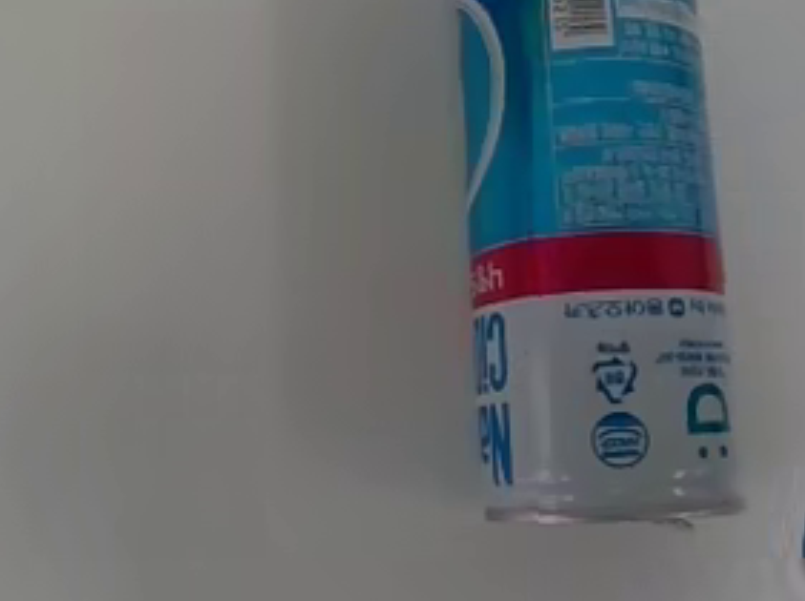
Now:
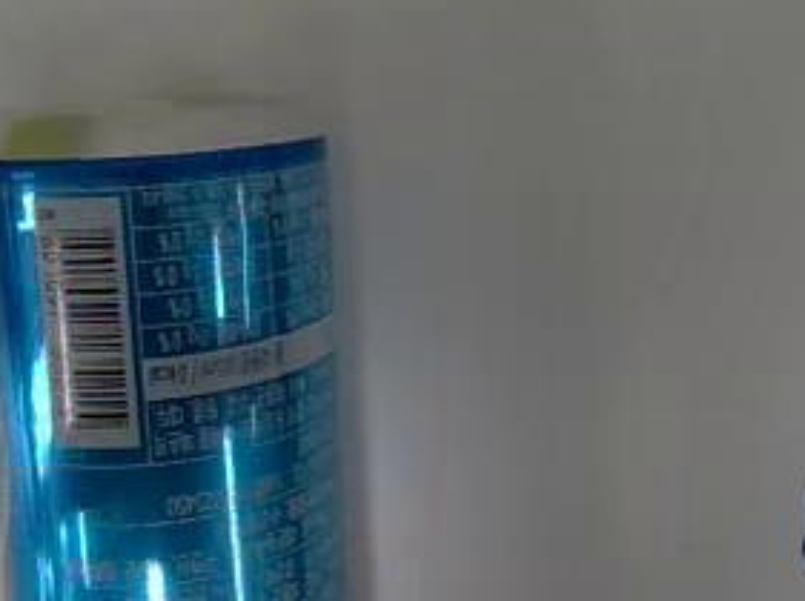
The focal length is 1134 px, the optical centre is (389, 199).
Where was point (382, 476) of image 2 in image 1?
hidden
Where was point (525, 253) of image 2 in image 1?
[790, 62]
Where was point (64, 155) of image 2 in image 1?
out of view
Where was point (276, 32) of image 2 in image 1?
out of view
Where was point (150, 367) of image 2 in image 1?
out of view
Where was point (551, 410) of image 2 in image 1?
out of view
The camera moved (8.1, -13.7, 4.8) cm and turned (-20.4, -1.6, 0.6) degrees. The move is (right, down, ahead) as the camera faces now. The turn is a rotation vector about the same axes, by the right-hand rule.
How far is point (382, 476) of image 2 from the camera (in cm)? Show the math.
Same point in image 1: hidden, so can't triangulate
Depth ≈ 20.0 cm
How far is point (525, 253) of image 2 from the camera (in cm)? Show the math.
Same point in image 1: (790, 62)
Lens distortion: small
Corrected for the turn = (790, 62) rotated by (20.4, 1.6, -0.6) degrees = (872, -396)
Shift in y = -396 - 253 = -649 px
Pixels from centre = -396 - 199 = -595 px
Depth = (focal length * move down - pixels from centre * move ahead) / shift = (1134 * (-13.7) - (-595) * 4.8) / (-649) = (-15535.8 - (-2856)) / (-649) = -12679.8 / (-649) = 19.5 cm
